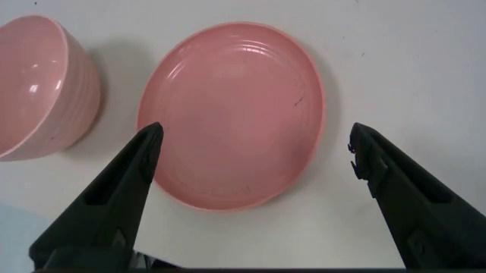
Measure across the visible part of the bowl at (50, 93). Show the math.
True span: about 12.2 cm
Endpoints: (50, 19), (50, 153)
Apparent span = 153 - 19 = 134 px
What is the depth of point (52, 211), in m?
0.258
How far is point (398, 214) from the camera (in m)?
0.086
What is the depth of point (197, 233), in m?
0.205
